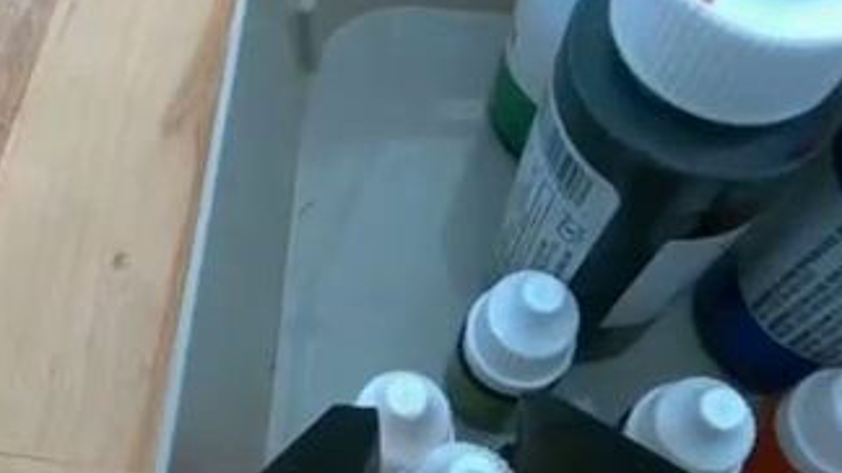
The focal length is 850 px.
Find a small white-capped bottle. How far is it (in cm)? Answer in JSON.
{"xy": [689, 419], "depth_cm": 11.5}
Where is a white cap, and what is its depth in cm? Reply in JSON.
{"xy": [741, 45], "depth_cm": 8.7}
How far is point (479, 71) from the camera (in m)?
0.193
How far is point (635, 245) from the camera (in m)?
0.118
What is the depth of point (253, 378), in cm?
14.9
